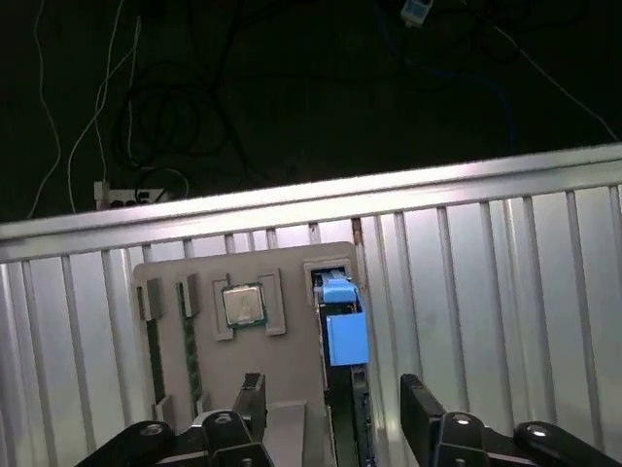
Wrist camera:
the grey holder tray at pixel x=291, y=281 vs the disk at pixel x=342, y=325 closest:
the disk
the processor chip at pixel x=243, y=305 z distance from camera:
33.8 cm
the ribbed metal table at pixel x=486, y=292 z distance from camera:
35.3 cm
